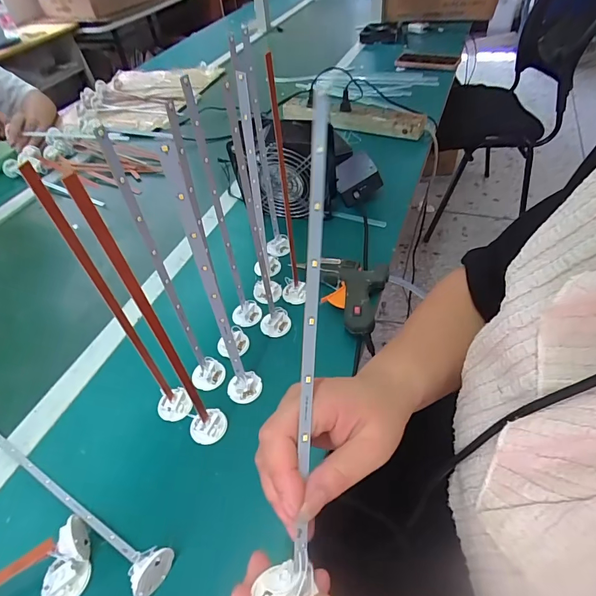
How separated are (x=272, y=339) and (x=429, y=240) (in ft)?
4.31

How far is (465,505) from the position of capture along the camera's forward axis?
264 mm

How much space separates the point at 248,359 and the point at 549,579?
0.34 metres

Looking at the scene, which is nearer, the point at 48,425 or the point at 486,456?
the point at 486,456

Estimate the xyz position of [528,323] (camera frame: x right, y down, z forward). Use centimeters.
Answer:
(13.8, 1.6, 23.9)

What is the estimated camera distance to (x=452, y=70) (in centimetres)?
103.3

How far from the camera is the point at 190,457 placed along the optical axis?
399 millimetres

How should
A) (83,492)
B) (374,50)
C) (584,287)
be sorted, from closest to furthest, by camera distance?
(584,287) < (83,492) < (374,50)

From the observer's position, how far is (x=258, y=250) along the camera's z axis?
419 millimetres

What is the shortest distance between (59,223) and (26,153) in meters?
0.75

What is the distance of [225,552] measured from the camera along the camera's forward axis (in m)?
0.36

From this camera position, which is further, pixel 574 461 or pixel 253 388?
pixel 253 388

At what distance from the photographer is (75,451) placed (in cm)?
41.0

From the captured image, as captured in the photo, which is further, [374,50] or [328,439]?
[374,50]

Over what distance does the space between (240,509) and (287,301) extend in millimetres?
259

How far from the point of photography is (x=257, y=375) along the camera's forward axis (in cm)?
45.4

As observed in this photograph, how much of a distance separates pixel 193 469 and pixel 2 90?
1091 millimetres

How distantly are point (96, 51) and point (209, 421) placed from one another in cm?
205.0

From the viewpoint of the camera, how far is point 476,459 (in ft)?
0.85

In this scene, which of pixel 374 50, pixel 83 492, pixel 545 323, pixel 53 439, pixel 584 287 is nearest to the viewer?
pixel 584 287

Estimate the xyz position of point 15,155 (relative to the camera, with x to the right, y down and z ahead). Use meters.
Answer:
(-0.599, -0.302, 0.821)

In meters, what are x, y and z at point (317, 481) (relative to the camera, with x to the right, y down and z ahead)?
(0.011, 0.105, 0.221)

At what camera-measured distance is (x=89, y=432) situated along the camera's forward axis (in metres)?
0.43
